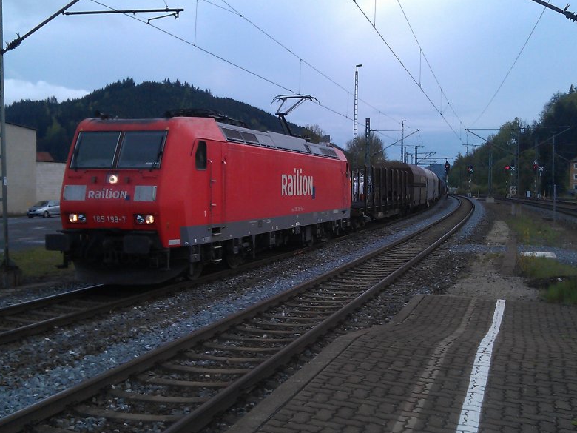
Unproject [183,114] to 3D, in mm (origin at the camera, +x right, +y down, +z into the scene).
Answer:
(-2275, -2218, 13062)

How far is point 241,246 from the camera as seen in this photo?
1384 centimetres

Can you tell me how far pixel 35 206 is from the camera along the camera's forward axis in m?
44.5

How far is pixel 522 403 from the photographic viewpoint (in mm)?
5001

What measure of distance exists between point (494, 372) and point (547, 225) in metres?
24.2

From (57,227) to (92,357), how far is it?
24.8m

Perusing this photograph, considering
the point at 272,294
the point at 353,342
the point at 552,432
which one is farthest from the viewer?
the point at 272,294

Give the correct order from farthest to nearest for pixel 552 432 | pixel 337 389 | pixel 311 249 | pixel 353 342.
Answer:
pixel 311 249
pixel 353 342
pixel 337 389
pixel 552 432

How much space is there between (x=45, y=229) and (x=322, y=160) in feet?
51.7

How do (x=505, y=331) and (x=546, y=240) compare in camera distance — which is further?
(x=546, y=240)

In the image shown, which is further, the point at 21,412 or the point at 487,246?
the point at 487,246

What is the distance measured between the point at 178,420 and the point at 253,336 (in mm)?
3189

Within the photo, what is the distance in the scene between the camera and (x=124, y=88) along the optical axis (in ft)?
251

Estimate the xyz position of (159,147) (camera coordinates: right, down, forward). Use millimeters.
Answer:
(-2316, -1234, 10785)

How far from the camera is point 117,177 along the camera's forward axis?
10833mm

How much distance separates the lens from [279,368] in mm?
6453

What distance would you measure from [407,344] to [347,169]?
53.2 ft

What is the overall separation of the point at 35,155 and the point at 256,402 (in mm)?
49528

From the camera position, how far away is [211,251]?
483 inches

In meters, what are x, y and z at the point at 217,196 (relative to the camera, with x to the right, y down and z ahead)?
(-1.44, -0.40, 12.16)

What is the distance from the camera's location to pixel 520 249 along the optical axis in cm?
1887

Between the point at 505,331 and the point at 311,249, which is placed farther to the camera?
the point at 311,249

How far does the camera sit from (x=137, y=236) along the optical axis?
10.4 meters
